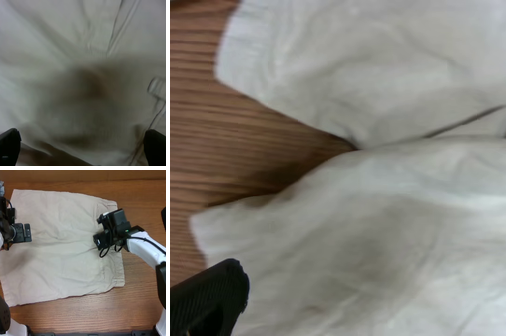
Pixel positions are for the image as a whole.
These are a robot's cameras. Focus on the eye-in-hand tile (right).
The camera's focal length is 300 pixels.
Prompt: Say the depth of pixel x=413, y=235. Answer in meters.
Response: Depth: 0.224 meters.

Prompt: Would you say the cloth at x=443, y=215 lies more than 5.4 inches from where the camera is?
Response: Yep

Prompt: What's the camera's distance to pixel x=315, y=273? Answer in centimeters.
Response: Close to 23.9 centimeters.

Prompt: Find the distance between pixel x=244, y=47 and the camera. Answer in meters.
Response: Around 0.231 meters.

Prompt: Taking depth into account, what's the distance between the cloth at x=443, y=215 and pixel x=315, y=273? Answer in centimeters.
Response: 10.8 centimeters

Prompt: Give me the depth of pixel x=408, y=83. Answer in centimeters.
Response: Roughly 21.4 centimeters from the viewpoint.

